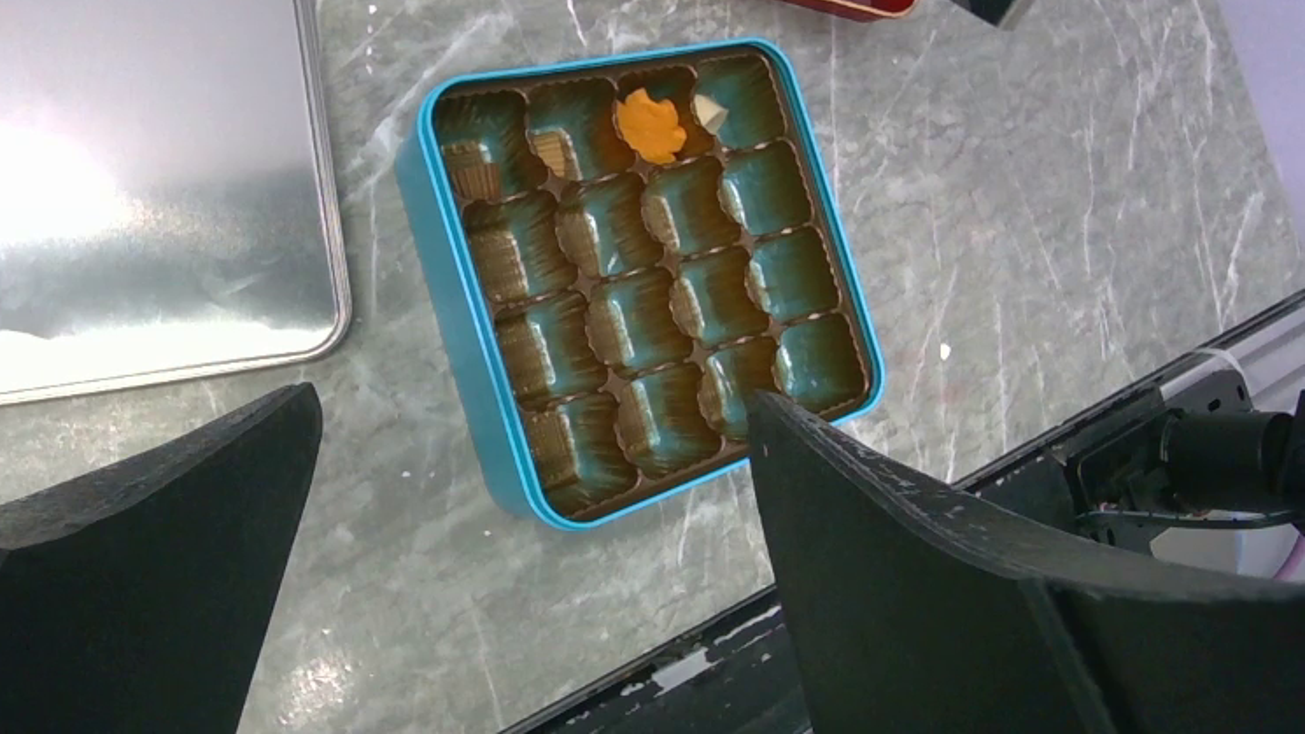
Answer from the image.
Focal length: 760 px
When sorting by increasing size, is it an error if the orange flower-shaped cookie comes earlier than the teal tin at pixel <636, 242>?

No.

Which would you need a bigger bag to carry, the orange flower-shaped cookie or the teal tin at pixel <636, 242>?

The teal tin.

